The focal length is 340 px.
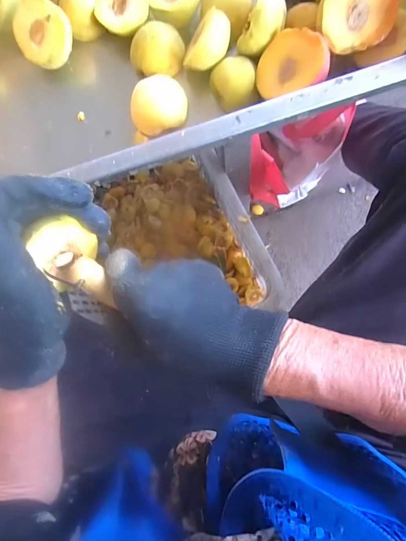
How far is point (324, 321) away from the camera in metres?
0.384

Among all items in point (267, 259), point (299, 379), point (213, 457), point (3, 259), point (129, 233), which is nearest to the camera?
point (3, 259)

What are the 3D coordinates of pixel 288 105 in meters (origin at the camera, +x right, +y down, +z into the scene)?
(0.079, -0.152, 0.319)

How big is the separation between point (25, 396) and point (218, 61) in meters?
0.363

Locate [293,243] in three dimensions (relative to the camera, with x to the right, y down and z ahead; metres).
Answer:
(0.203, -0.059, 0.765)

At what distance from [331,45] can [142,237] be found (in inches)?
18.62

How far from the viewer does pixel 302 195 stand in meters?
0.768

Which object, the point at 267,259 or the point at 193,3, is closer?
the point at 193,3

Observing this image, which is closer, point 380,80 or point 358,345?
point 358,345

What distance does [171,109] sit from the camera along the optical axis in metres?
0.371

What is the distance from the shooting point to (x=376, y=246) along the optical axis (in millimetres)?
367

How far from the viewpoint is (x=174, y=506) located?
267 mm

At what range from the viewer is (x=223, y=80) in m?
0.357

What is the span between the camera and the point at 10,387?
0.215 metres

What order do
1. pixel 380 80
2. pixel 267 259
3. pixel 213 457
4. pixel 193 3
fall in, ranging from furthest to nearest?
pixel 267 259 → pixel 193 3 → pixel 380 80 → pixel 213 457

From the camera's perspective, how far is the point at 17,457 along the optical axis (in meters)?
0.227

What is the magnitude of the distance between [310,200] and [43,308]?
2.234 ft

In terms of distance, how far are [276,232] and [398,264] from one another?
17.06 inches

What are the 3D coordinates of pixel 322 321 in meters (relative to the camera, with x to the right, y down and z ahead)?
(0.136, 0.058, 0.384)

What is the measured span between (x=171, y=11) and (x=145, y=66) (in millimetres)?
62

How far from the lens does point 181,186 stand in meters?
0.736

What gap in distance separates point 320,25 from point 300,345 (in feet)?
0.988

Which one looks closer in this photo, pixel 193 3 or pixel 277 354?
pixel 277 354
